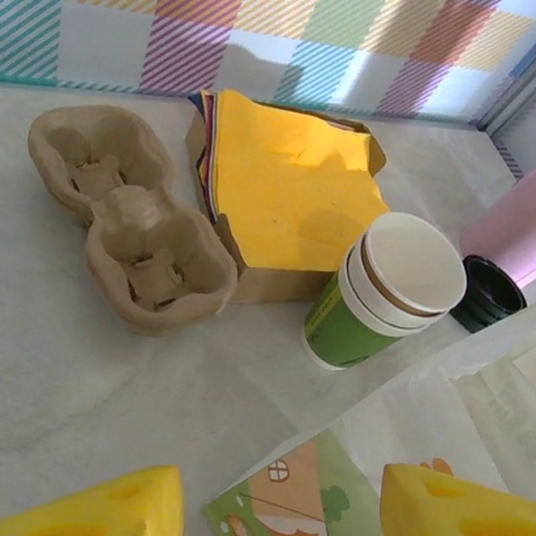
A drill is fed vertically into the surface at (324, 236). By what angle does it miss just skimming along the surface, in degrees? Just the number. 85
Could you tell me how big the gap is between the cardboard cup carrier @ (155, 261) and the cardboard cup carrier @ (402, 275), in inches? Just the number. 2.8
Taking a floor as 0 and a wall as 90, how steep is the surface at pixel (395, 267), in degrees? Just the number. 1
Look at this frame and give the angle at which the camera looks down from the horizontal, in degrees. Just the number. 49
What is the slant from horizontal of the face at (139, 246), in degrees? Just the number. 76
